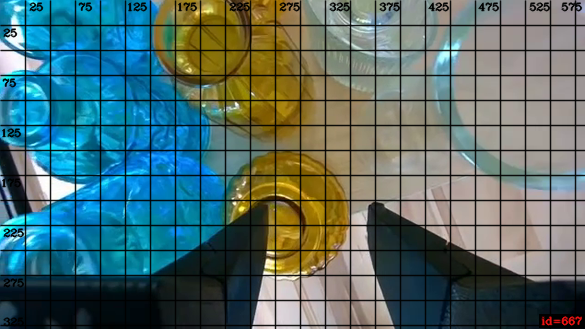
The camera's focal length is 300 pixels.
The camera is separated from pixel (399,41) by 5.3 in.
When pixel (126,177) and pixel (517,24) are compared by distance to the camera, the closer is pixel (126,177).
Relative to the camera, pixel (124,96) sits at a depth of 5.3 in.
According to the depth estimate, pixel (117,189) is 4.6 in from the camera.
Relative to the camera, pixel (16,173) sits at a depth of 15.8 in.
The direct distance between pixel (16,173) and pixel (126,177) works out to 16.3 in.
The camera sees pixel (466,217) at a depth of 13.1 in.
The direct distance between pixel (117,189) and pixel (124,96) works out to 1.8 in.
